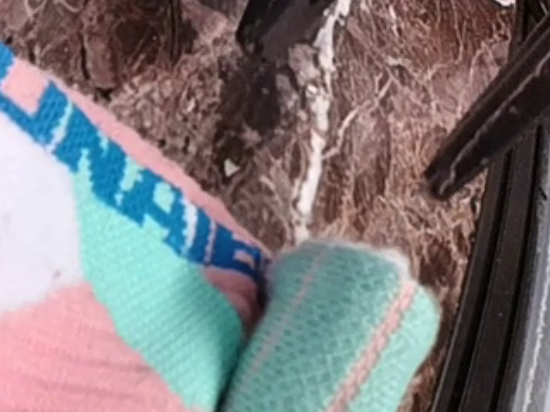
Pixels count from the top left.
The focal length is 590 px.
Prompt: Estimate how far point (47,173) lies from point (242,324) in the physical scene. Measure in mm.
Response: 39 mm

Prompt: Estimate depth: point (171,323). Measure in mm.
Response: 83 mm

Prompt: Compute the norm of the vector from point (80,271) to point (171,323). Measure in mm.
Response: 16 mm

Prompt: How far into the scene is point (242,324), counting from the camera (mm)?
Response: 93 mm

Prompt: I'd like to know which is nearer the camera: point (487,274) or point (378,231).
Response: point (378,231)

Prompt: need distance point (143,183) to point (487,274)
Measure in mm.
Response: 168 mm

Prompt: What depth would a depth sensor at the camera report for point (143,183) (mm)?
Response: 89 mm

